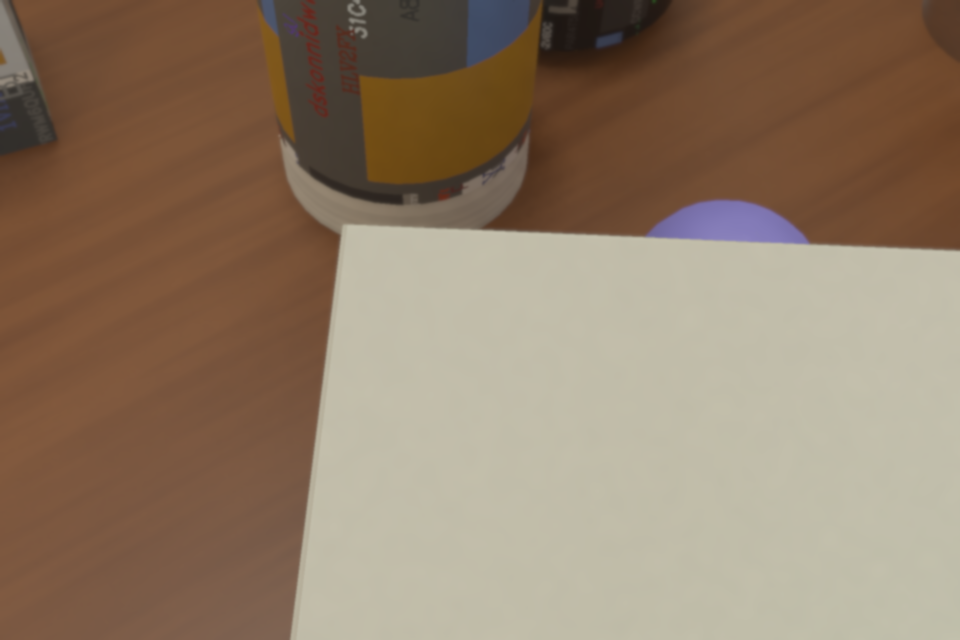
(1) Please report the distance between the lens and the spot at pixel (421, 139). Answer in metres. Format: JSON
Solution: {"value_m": 0.223}
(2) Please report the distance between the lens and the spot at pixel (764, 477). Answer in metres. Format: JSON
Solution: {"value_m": 0.145}
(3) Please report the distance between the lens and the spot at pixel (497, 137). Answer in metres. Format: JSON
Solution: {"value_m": 0.235}
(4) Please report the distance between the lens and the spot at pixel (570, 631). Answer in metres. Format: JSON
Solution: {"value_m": 0.133}
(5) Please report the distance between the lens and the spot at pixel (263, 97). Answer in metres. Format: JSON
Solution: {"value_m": 0.277}
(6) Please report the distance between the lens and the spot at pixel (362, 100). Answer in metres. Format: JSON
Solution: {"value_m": 0.215}
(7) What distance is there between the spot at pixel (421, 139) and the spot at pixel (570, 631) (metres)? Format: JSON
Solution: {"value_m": 0.118}
